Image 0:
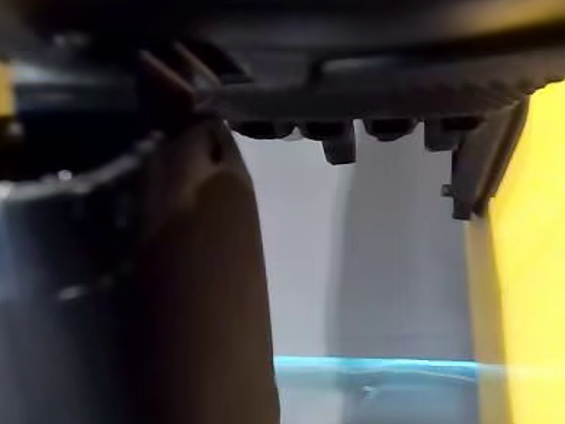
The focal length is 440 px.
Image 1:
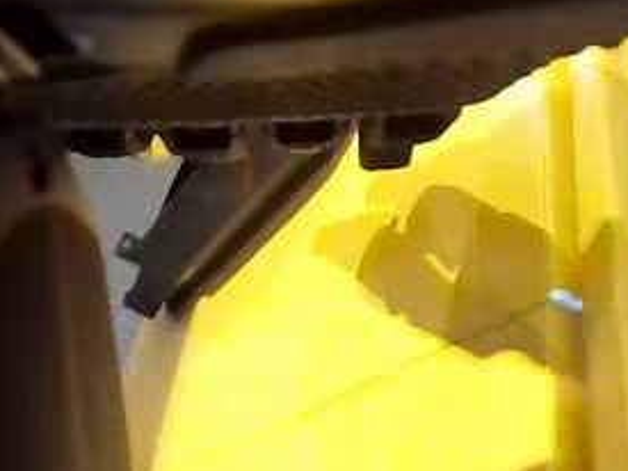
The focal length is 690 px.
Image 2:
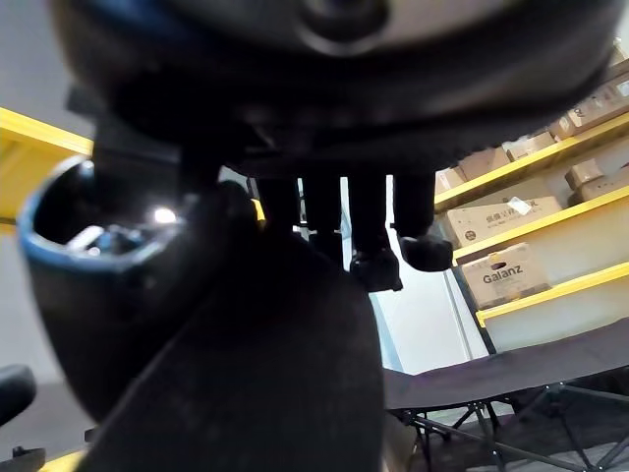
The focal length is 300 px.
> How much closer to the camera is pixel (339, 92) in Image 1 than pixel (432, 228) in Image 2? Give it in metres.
0.071
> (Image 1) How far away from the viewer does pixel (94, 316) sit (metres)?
0.062
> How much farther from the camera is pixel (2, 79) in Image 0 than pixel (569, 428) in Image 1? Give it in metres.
0.136
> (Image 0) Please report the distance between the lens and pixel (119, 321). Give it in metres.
0.043
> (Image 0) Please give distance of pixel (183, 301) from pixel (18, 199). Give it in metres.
0.019
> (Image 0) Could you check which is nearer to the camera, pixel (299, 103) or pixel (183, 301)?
pixel (183, 301)
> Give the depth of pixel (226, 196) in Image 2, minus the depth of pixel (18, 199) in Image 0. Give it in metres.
0.030
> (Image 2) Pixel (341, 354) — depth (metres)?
0.062
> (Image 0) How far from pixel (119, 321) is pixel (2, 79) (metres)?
0.253
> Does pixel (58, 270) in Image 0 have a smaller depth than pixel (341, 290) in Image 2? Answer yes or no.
yes
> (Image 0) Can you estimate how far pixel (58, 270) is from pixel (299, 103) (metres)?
0.044
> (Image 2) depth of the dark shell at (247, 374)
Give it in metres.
0.050
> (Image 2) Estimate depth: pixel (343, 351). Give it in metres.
0.063
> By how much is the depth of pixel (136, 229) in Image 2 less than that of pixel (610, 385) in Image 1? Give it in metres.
0.058
